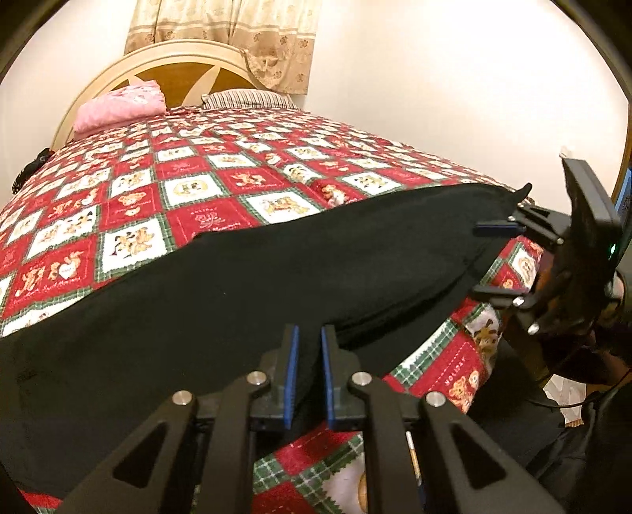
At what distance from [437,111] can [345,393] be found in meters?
1.762

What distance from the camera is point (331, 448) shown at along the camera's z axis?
0.107 meters

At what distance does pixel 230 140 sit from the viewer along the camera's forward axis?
509 mm

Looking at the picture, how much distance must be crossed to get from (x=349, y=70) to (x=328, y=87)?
265mm

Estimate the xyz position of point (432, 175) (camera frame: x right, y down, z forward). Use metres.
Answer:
(0.260, -0.198, 0.432)

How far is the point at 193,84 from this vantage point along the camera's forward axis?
114.3cm

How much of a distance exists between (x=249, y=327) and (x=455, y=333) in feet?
0.572

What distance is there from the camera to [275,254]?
185 mm

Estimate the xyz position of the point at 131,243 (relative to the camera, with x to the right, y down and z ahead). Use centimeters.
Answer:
(-18.2, -2.8, 19.9)

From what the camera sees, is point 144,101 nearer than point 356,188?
No

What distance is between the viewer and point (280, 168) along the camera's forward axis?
0.393 meters

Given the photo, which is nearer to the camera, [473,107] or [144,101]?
[144,101]

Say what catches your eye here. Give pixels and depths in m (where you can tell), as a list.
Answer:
- pink pillow (122,104)
- bed (130,221): 0.226 m

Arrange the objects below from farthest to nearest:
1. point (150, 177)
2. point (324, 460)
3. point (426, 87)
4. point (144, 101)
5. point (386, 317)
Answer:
point (426, 87) > point (144, 101) > point (150, 177) > point (386, 317) > point (324, 460)

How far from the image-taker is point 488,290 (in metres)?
0.161

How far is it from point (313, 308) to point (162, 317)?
0.098 metres

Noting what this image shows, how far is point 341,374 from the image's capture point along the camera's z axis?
0.084 m

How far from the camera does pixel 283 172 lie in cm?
37.9
